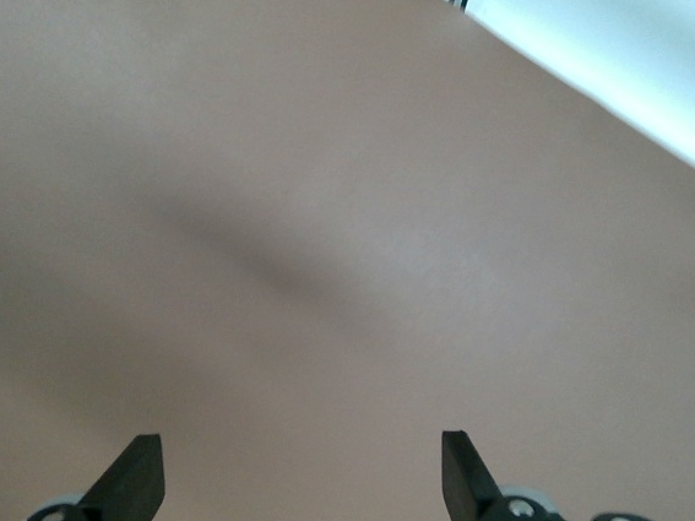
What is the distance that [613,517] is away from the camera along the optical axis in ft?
0.324

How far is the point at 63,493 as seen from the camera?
0.578 m

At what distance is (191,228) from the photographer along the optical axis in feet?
1.878

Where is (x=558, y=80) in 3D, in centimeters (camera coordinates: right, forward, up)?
(24.7, 56.2, 21.1)

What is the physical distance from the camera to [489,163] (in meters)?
0.562

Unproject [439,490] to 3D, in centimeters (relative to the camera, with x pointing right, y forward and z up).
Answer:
(11.0, 56.6, -27.7)

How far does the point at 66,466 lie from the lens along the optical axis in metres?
0.579

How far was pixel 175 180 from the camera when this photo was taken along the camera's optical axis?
0.573m

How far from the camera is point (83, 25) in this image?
57.5 cm

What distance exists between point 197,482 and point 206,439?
0.055 metres

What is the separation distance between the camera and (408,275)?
56.5 centimetres

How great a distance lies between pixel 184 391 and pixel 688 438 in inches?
23.62

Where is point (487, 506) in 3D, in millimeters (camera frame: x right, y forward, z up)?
(33, 113, -59)

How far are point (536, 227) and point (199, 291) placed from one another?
0.409 metres

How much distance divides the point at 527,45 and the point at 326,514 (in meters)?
0.613

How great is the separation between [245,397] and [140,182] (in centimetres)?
29.4

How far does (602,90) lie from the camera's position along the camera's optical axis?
1.859 ft

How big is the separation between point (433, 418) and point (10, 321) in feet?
1.766
